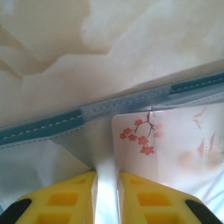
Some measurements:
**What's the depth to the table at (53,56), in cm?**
6.9 cm

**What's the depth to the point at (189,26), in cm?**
7.7 cm

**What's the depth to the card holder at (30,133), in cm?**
7.8 cm

